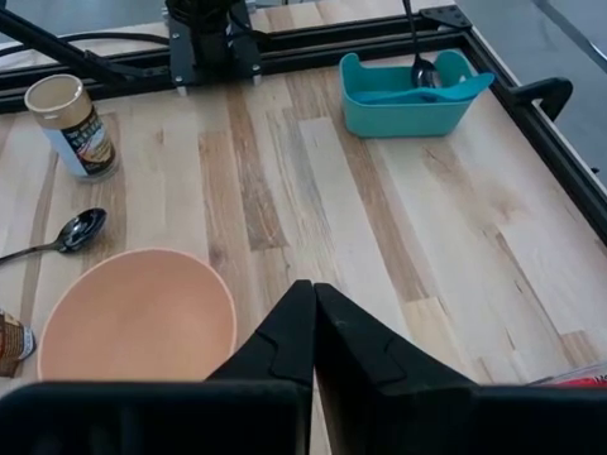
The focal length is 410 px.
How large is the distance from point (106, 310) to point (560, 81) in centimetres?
58.3

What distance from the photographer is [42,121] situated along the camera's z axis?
39.4 centimetres

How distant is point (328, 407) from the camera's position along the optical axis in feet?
0.276

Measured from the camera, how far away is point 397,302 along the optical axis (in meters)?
0.400

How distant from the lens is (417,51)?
621 millimetres

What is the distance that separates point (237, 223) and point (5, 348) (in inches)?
9.50

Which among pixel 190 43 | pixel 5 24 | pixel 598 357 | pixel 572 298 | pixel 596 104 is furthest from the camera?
pixel 596 104

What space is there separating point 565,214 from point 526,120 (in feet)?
0.443

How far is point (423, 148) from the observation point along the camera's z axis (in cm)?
51.5

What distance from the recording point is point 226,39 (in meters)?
0.557

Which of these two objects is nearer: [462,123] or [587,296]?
[587,296]

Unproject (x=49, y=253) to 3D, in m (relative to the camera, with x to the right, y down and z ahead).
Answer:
(-0.272, 0.028, 0.420)

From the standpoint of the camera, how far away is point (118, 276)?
34.1 centimetres

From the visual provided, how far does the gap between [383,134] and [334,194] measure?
0.105 meters

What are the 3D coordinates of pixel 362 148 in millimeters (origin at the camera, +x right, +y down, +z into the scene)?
(71, -97, 514)

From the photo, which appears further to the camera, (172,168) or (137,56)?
(137,56)

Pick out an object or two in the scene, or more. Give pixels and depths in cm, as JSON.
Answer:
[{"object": "teal bin", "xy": [402, 94], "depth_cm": 48.4}]

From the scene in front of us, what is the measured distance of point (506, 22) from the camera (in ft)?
7.353
